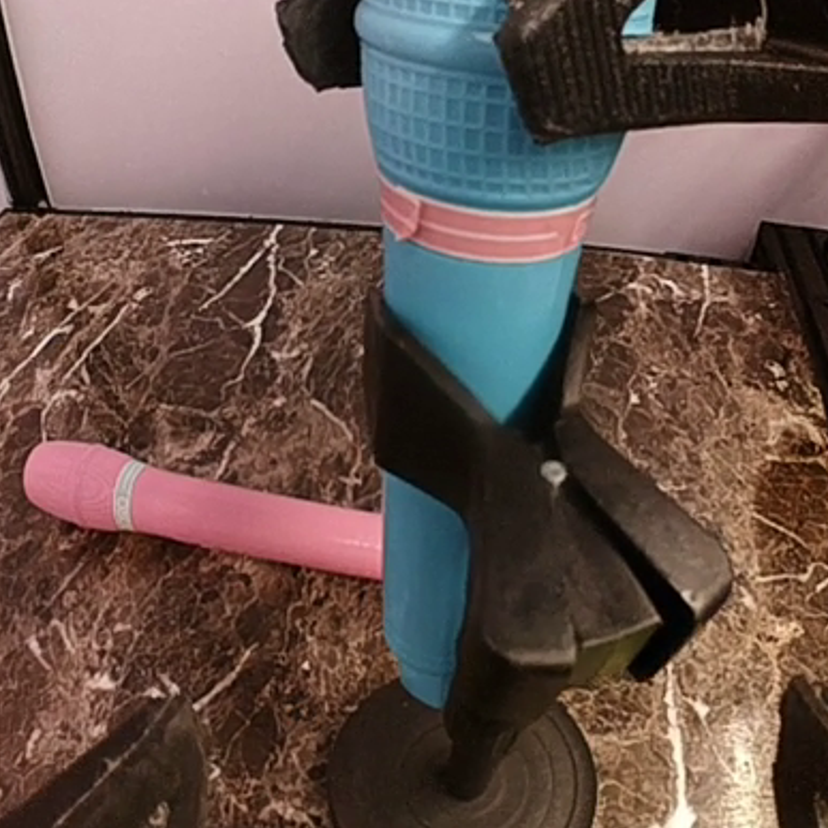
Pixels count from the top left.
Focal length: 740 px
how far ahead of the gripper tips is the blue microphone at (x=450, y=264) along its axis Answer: Something like 4.5 centimeters.
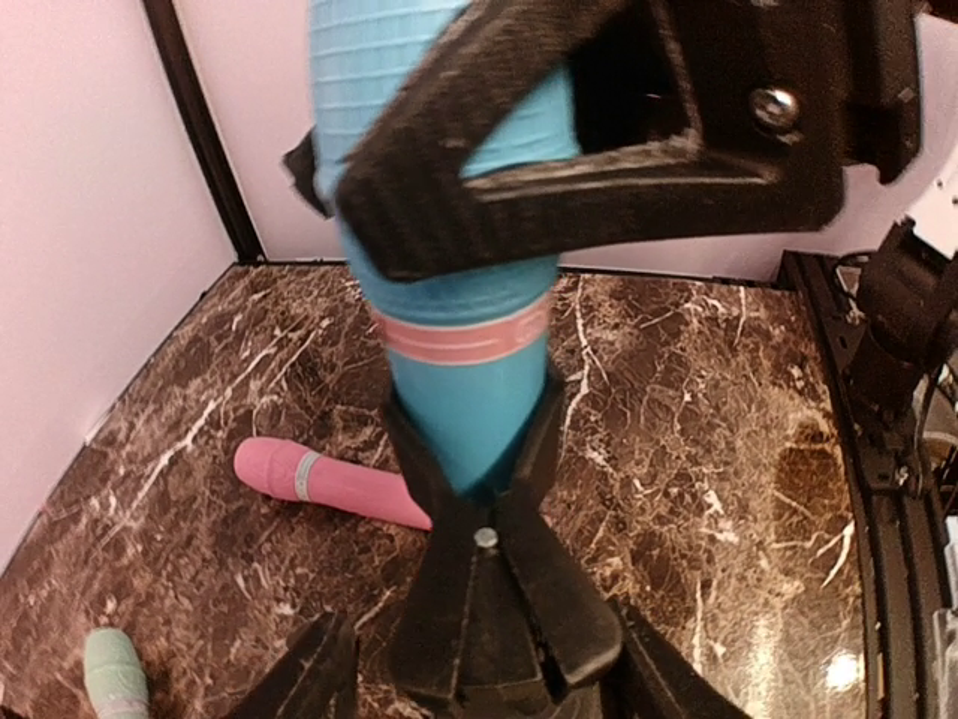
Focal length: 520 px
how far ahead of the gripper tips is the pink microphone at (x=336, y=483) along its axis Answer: Something like 21.3 centimeters.
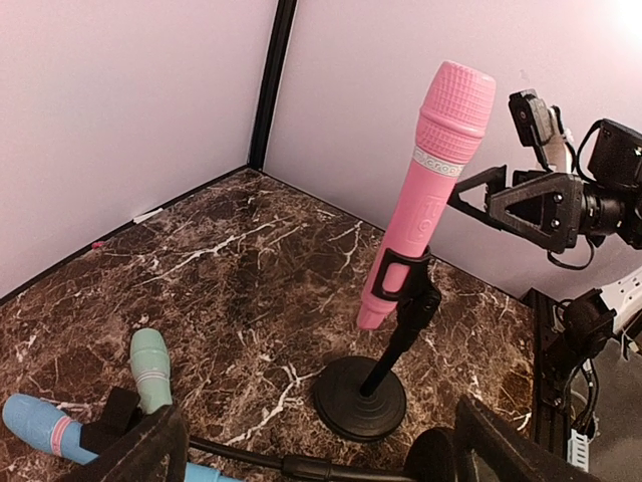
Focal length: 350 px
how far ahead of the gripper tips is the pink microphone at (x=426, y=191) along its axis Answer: Something like 15.1 centimeters.
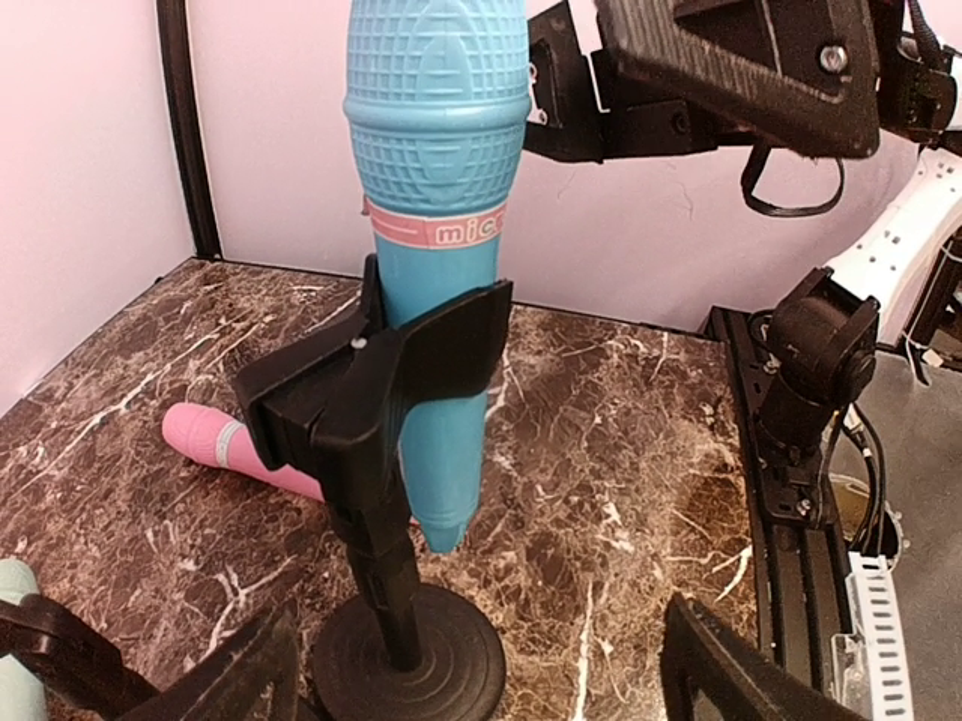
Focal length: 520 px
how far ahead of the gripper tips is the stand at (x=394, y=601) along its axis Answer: Something like 6.2 centimeters.
